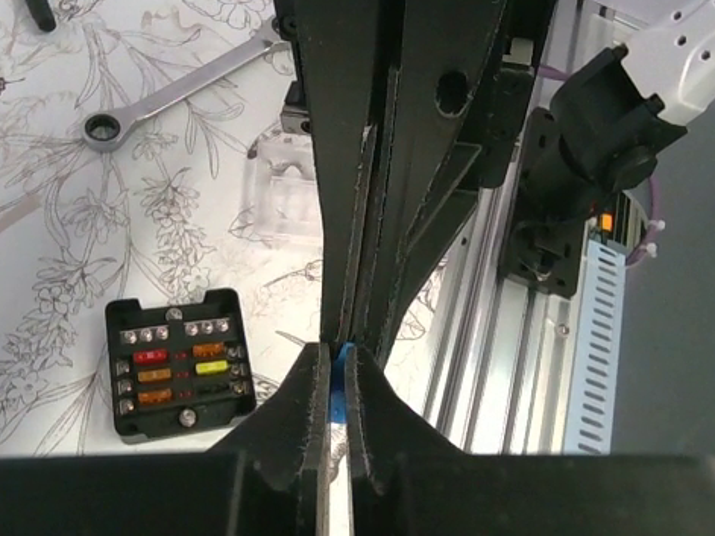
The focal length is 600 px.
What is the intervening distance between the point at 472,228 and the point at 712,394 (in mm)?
249

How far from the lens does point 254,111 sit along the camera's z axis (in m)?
0.51

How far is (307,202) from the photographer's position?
1.598ft

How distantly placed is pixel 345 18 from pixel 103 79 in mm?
423

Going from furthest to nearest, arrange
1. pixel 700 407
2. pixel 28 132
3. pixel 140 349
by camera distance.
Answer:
pixel 700 407, pixel 28 132, pixel 140 349

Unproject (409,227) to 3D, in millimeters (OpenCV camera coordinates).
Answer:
(13, -10, 146)

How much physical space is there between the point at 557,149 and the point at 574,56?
9.02 inches

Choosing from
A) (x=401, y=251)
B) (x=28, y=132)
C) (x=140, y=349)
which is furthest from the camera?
(x=28, y=132)

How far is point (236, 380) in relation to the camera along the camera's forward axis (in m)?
0.38

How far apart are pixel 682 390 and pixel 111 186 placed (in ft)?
1.61

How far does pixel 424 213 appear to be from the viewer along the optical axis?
0.16m

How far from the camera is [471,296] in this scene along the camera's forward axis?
1.598ft

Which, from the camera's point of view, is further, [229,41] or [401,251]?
[229,41]

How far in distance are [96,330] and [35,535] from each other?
40.2cm

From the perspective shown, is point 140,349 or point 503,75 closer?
point 503,75

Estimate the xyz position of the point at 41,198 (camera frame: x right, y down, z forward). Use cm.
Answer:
(-23.1, -5.1, 43.0)

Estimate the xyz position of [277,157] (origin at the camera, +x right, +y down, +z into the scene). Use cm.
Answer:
(-6.8, -9.2, 49.9)

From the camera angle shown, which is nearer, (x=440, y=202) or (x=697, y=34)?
(x=440, y=202)

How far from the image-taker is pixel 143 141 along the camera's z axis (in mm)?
473

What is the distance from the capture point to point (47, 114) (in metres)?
0.46

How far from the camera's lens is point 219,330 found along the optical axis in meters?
0.39

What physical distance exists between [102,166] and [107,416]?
194 mm

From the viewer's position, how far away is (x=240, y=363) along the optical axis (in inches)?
15.12
